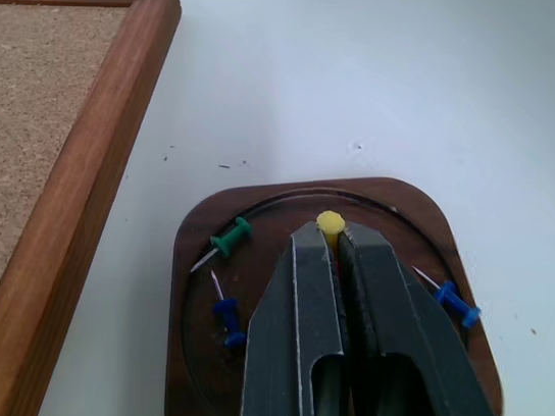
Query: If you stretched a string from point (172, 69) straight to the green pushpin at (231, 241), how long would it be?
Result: About 3.9 inches apart.
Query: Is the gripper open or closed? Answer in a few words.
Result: Nearly closed
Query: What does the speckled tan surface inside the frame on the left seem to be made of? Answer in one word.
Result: Cork
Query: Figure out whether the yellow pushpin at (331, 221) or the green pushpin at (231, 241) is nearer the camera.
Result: The closer one is the yellow pushpin.
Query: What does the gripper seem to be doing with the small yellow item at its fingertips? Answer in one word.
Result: Grasping
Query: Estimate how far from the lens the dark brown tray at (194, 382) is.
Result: About 4.3 inches from the camera.
